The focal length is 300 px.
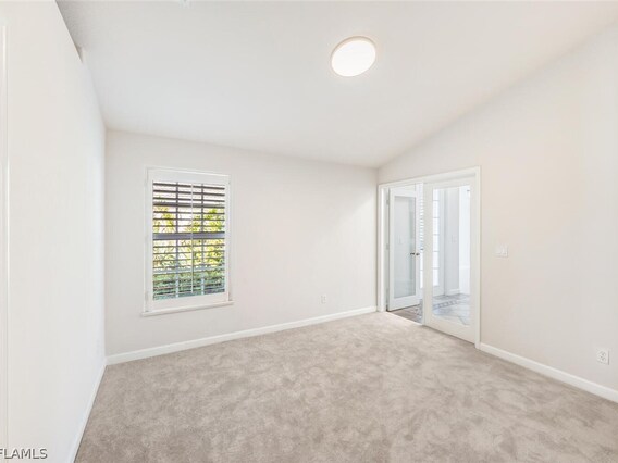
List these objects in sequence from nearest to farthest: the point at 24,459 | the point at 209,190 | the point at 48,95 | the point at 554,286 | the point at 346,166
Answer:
1. the point at 24,459
2. the point at 48,95
3. the point at 554,286
4. the point at 209,190
5. the point at 346,166

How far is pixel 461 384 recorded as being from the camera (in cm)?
254

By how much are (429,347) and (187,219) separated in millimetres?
3037

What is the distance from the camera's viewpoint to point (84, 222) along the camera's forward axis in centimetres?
209

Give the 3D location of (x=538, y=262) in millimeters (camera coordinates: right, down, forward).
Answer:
(2163, 293, 2790)

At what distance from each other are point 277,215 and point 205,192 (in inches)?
36.5

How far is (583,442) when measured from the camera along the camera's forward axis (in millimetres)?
1832

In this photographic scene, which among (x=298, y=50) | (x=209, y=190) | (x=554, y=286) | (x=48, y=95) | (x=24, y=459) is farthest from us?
(x=209, y=190)

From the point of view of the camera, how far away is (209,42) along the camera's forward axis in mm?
2082

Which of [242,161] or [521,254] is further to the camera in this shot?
[242,161]

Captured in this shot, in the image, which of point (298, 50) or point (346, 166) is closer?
point (298, 50)

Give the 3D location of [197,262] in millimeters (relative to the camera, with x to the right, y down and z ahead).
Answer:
(-1250, 350, 3439)

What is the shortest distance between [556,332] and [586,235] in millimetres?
901

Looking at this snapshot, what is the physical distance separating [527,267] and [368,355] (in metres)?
1.79

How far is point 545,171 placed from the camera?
8.90 ft

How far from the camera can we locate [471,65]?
8.49 ft

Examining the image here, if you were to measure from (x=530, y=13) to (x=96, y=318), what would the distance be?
4079mm

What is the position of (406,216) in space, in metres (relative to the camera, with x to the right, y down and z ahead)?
(1.61, -0.24, 4.94)

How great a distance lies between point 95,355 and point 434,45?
11.9ft

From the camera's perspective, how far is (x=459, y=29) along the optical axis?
2.20 metres

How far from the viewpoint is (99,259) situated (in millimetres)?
2688

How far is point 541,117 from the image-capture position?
9.00 feet

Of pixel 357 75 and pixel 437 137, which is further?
pixel 437 137
